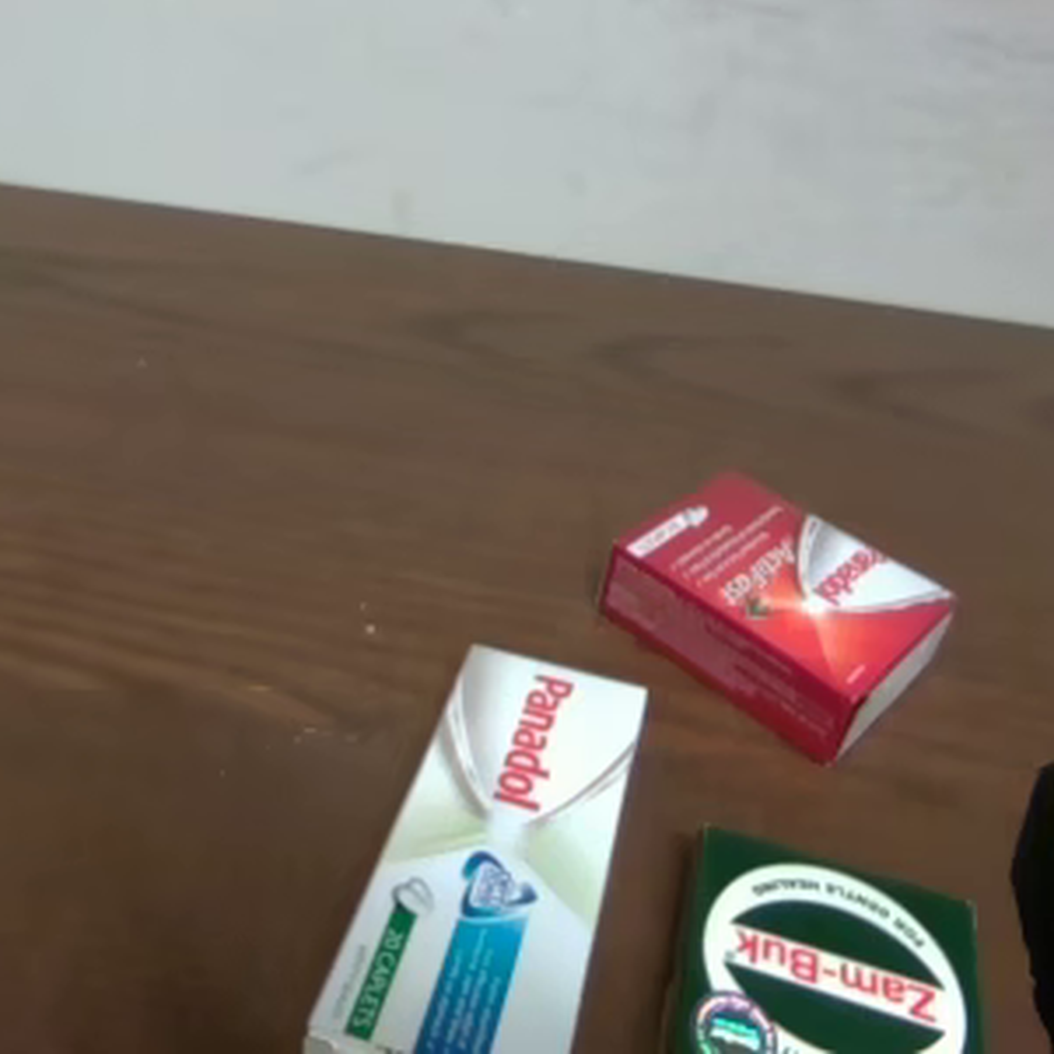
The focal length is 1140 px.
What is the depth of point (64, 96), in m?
0.588
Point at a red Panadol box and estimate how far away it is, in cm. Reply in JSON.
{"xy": [744, 586], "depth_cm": 34.5}
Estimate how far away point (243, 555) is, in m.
0.379
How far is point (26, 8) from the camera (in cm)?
56.5
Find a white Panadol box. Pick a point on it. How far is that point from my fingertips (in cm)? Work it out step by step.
Where the fingertips would meet: pixel (441, 830), depth ≈ 9.5 cm
White Panadol box: pixel (456, 982), depth ≈ 23.1 cm
Forward = object depth - fingertip depth = 23.1 - 9.5 = 13.6 cm
Right of the fingertips ≈ 0.2 cm
Down from the fingertips ≈ 7.9 cm
Total distance = sqrt(forward^2 + right^2 + down^2) = sqrt(13.6^2 + 0.2^2 + 7.9^2) = 15.7 cm
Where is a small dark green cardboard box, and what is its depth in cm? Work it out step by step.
Location: (821, 947)
Edge pixels: (681, 940), (971, 940)
Size in the image = 971 - 681 = 290 px
True size ≈ 6.7 cm
Depth = focal length * true size / size in the image = 1140 * 6.7 / 290 = 26.3 cm
